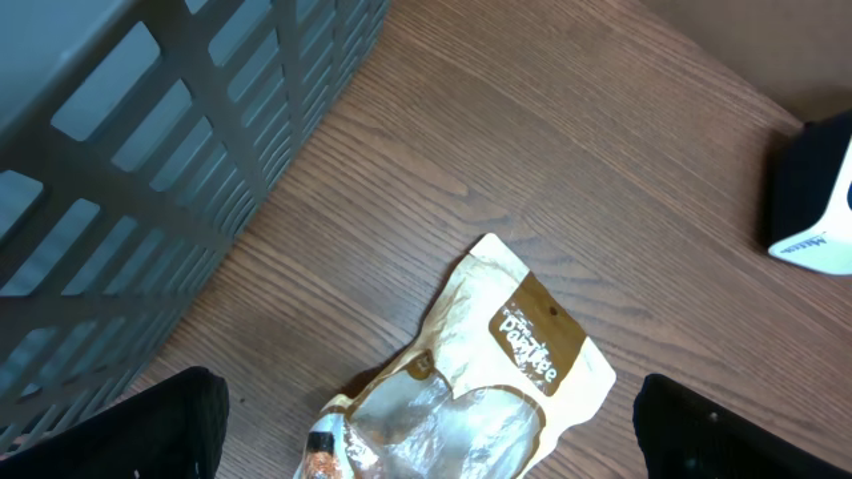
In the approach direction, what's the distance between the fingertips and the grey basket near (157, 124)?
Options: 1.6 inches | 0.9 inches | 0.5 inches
1.6 inches
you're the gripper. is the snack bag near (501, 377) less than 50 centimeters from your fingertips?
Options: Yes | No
Yes
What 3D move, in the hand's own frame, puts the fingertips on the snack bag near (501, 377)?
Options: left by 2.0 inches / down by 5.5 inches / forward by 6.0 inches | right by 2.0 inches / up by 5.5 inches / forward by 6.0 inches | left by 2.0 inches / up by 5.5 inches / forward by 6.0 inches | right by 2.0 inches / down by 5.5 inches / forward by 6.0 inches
right by 2.0 inches / down by 5.5 inches / forward by 6.0 inches
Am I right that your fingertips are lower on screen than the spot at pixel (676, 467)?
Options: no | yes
no
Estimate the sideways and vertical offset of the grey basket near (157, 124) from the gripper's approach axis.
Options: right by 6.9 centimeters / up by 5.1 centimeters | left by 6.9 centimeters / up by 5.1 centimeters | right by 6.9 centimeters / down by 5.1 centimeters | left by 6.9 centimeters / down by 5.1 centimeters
left by 6.9 centimeters / up by 5.1 centimeters
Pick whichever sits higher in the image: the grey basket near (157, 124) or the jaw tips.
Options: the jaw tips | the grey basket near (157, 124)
the grey basket near (157, 124)
